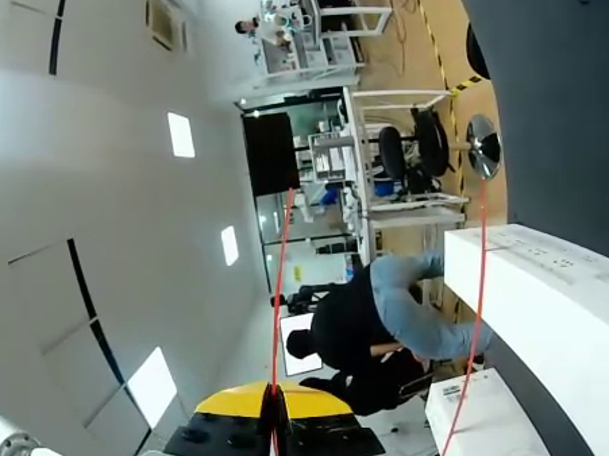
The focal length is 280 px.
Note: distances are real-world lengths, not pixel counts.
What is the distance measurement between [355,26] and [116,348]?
4.75 m

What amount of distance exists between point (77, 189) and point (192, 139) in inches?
91.26

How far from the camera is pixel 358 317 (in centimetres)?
137.4

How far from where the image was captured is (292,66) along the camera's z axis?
3.86m

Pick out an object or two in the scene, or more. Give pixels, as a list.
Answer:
- red tape (276, 324)

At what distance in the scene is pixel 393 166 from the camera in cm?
157.2

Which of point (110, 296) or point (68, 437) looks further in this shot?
point (110, 296)

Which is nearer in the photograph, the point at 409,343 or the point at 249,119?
the point at 409,343

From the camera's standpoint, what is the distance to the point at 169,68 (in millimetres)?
3048

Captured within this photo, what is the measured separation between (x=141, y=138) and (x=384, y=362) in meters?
2.91

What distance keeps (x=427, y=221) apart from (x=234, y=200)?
155.99 inches

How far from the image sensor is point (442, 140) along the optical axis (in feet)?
4.17

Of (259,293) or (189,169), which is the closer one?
(189,169)

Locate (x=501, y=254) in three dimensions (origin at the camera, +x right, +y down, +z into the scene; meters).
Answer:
(0.161, 0.016, 0.191)

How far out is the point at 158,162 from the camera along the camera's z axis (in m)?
2.77

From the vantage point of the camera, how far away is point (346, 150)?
6.117ft

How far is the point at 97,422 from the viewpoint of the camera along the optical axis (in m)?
1.24

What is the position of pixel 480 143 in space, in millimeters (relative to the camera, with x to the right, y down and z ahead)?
(1011, -507, 1361)
